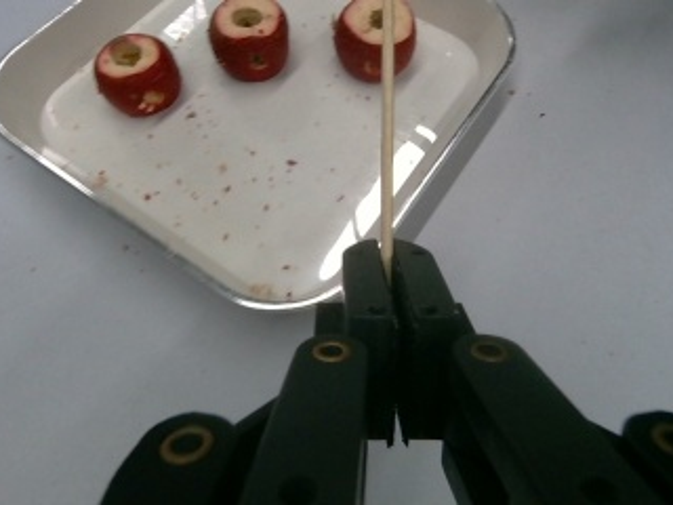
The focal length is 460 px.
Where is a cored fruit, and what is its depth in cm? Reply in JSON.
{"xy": [137, 70], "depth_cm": 15.6}
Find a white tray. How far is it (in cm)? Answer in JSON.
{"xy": [238, 175], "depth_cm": 16.1}
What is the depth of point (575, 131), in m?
0.173
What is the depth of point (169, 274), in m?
0.149
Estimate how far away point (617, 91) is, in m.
0.181
